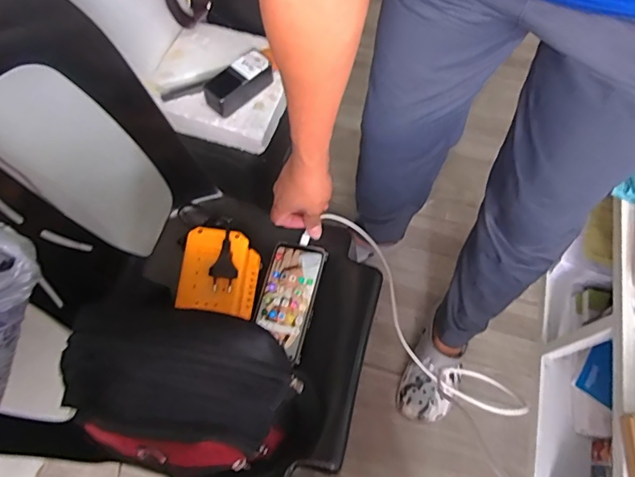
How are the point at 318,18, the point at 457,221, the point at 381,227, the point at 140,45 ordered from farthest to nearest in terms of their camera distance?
1. the point at 457,221
2. the point at 381,227
3. the point at 140,45
4. the point at 318,18

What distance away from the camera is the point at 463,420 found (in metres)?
0.964

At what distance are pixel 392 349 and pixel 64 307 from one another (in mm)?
675

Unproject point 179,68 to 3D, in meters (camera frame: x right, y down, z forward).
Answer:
(-0.268, -0.329, 0.892)

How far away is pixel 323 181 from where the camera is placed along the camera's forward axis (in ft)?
1.903

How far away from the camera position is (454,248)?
1.138 metres

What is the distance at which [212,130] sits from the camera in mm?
845

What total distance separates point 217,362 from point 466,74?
0.445 metres

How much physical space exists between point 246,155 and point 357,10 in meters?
0.559

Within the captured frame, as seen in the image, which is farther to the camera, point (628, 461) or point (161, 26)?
point (161, 26)

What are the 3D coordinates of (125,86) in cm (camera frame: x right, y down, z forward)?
(-25.0, -19.8, 60.0)

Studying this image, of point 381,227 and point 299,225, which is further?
point 381,227

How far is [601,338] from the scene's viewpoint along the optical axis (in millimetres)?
810

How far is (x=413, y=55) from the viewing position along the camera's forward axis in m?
0.554

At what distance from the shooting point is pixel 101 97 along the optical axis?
0.588 m

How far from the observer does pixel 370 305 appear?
0.635m

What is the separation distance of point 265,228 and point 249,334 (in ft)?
0.903

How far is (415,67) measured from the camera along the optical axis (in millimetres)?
564

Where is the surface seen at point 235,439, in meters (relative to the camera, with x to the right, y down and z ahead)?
(-0.072, 0.177, 0.406)

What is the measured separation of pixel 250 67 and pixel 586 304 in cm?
84.2

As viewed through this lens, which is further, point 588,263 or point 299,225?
point 588,263

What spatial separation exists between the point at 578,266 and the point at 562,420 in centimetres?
33.4

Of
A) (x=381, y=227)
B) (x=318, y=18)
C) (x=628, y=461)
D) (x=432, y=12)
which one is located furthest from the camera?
(x=381, y=227)
